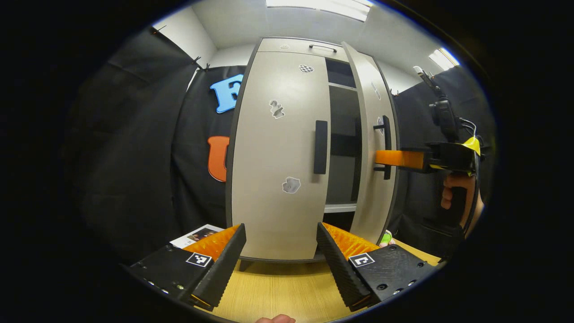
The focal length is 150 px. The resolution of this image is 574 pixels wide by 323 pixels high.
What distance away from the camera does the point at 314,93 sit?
13.52 inches

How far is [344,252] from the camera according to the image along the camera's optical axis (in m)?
0.083

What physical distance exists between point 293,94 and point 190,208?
32.68 inches

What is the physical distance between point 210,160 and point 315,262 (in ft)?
2.403

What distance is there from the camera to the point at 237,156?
1.081 ft

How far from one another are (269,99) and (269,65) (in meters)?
0.148

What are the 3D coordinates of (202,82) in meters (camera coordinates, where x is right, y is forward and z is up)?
(-0.590, 0.728, 0.653)

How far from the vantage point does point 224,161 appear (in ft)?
2.408

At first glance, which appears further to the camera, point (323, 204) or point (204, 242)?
point (323, 204)

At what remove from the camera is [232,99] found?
2.483 ft

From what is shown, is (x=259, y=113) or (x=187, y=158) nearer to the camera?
(x=259, y=113)

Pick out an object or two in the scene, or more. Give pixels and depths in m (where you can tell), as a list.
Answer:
- wooden table [278, 291]
- tall shoe cabinet [278, 148]: 0.337 m

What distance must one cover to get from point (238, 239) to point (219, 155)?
705mm

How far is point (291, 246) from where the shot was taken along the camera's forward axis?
13.29 inches

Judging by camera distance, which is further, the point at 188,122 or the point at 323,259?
the point at 188,122

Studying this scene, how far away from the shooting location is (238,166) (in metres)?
0.329

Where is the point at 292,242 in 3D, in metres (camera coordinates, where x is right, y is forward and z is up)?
(0.017, 0.338, -0.246)

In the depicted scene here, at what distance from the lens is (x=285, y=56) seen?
34.3 cm
